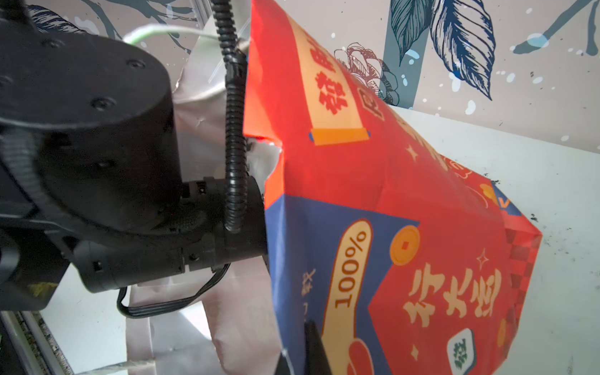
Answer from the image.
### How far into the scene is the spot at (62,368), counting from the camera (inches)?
12.5 inches

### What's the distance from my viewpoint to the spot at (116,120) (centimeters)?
7.9 centimeters

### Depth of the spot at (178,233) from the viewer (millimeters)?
130 millimeters

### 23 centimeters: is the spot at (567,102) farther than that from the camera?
Yes

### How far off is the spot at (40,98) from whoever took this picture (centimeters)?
7.6 centimeters

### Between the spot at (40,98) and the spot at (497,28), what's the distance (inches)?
23.0 inches

